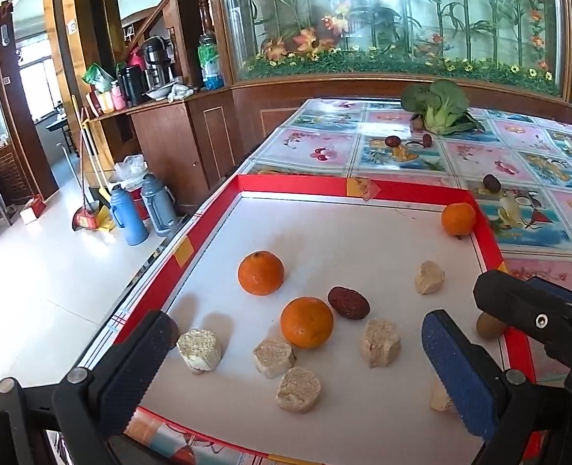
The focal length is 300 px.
Input: Can you tell if point x=157, y=213 is closer to the camera than point x=212, y=448?
Output: no
Input: Can you tell if point x=74, y=221 is closer to the camera than point x=407, y=93?
Output: no
Input: Can you tell if point x=125, y=316 is closer to the camera than point x=88, y=311?
Output: yes
Input: Distance of point x=353, y=47 from the lens? I need it in inches. Answer in a sentence.
Output: Along the camera's viewing axis, point x=353, y=47 is 46.6 inches out.
